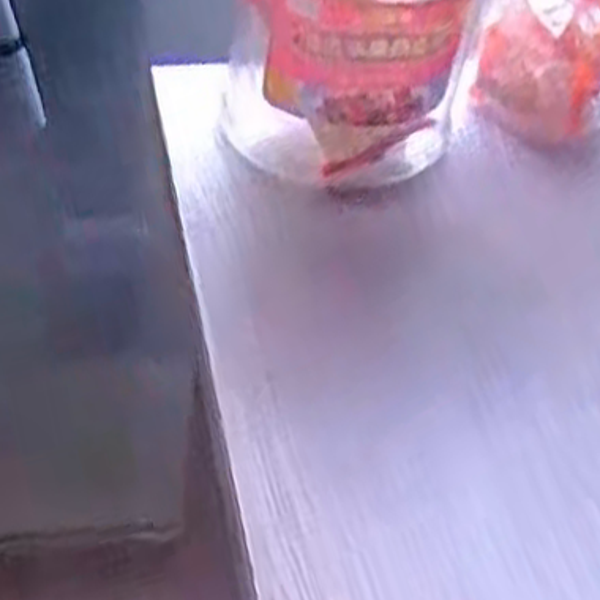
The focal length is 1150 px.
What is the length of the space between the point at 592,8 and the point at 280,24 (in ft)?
0.645

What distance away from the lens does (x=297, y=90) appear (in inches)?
20.61

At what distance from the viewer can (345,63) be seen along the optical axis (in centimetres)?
50.7

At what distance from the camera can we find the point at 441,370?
1.725ft

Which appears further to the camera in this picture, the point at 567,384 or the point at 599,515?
the point at 567,384

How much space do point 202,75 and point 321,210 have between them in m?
0.096

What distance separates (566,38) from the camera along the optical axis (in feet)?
1.978

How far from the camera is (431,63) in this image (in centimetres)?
53.2

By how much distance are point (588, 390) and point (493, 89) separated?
179 mm

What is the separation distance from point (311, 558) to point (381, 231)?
0.209 metres

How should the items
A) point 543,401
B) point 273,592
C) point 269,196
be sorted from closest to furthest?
point 273,592 < point 543,401 < point 269,196

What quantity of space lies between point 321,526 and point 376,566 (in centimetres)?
2.5

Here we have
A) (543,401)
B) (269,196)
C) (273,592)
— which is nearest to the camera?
(273,592)

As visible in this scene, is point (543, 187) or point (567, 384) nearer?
point (567, 384)

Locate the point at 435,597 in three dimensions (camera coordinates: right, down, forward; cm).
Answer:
(5.0, 11.0, 43.1)

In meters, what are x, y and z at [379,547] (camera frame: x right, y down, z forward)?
(0.030, 0.094, 0.442)

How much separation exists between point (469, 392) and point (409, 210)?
4.59 inches

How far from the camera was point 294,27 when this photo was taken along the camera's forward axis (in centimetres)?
50.1

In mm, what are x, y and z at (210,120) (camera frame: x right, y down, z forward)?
(-44, -88, 565)

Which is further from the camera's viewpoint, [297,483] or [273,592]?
[297,483]

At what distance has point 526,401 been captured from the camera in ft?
1.662

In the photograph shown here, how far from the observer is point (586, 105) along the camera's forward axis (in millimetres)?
608

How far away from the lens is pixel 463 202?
59.5 cm
